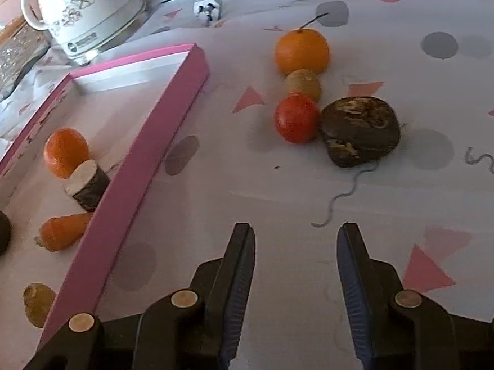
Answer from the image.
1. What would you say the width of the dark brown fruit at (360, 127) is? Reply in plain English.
The width across the dark brown fruit at (360, 127) works out to 4.3 cm.
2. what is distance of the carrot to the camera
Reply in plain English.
The carrot lies at roughly 18.0 cm from the camera.
